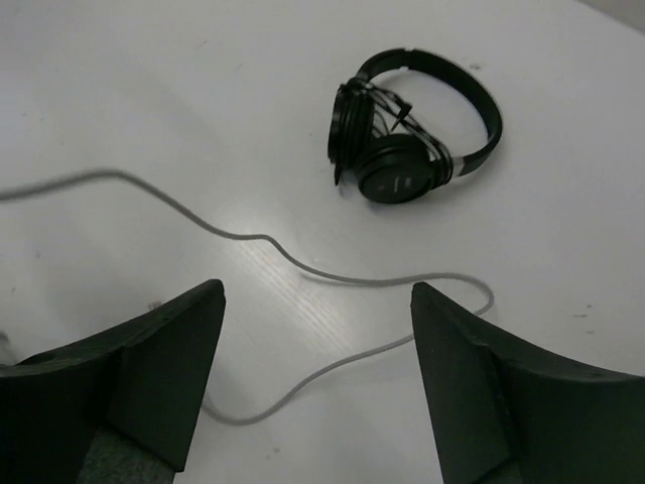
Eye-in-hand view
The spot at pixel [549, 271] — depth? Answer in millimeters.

Approx. 343 mm

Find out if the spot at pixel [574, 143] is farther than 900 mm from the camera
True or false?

False

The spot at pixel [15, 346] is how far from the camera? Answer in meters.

Approx. 0.373 m

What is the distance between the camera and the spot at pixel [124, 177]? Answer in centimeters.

Approx. 42.4 cm

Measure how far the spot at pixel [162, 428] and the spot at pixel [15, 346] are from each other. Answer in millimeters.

Approx. 382 mm

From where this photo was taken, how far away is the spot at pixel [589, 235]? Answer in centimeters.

Approx. 35.0 cm

